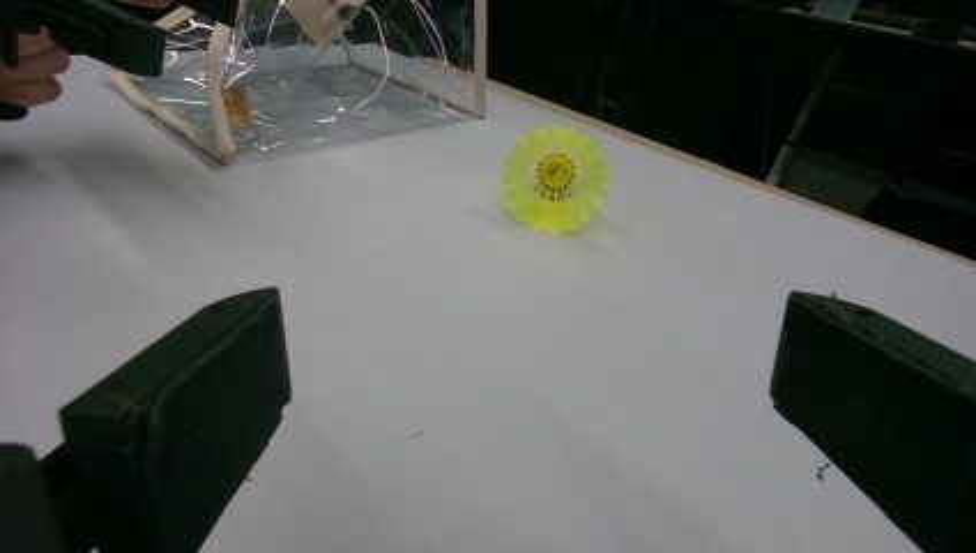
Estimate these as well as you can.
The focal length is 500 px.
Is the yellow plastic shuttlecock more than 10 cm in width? no
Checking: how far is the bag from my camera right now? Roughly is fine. Around 48 cm.
